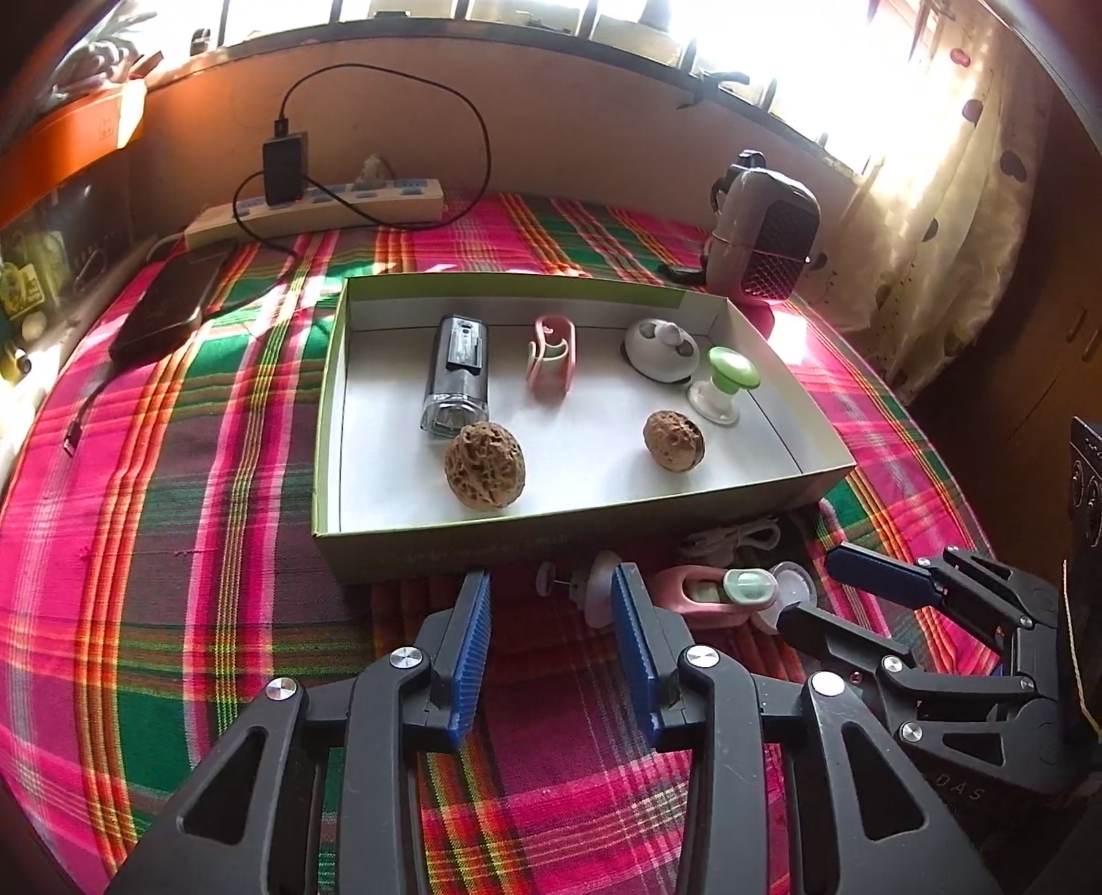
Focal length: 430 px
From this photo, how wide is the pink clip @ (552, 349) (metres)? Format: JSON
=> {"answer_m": 0.023}
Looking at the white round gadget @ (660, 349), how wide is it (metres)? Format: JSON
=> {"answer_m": 0.045}
